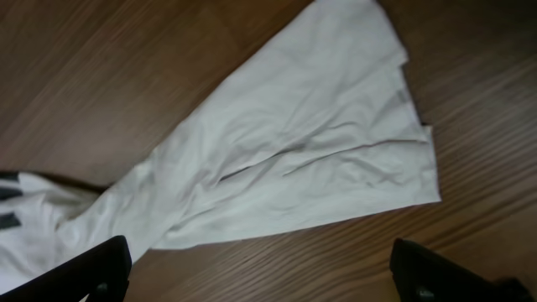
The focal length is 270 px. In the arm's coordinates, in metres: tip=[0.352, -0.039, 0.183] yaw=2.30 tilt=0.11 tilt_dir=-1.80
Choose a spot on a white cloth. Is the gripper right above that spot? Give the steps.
White cloth: pixel (299, 152)
Where the gripper would land: (279, 121)
Error right in the picture ≈ 0.021 m
Error up in the picture ≈ -0.032 m
Picture right, in the arm's axes = (cos(yaw), sin(yaw)) = (cos(2.30), sin(2.30)) = (-0.666, 0.746)
Picture up, in the arm's axes = (-sin(yaw), cos(yaw)) = (-0.746, -0.666)
Move = error right * picture right + error up * picture up = 0.021 * (-0.666, 0.746) + (-0.032) * (-0.746, -0.666) = (0.010, 0.037) m
Target = tip + move = (0.352, -0.039) + (0.010, 0.037) = (0.362, -0.002) m
Length of the move = sqrt(0.010^2 + 0.037^2) = 0.038 m
Lined up (within 0.02 m)? 0.038 >= 0.02, so no
